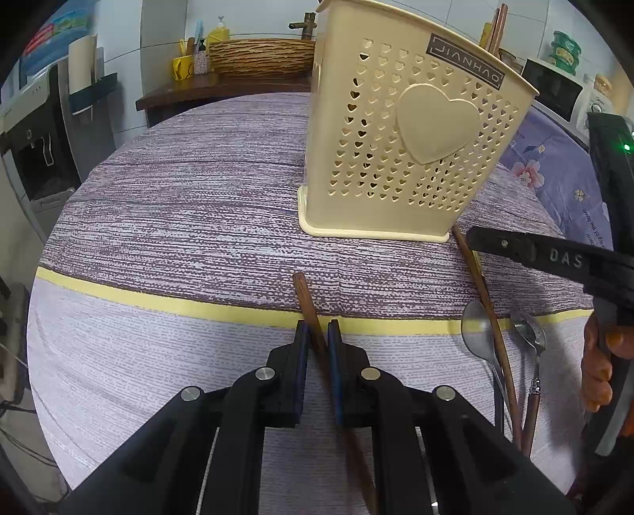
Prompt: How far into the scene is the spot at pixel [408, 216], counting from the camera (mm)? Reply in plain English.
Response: About 166 mm from the camera.

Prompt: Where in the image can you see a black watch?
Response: There isn't a black watch in this view.

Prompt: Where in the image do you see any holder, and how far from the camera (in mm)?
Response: [403, 131], 109 mm

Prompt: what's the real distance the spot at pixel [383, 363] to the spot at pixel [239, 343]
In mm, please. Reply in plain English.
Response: 78 mm

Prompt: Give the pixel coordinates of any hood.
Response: I can't see the hood here.

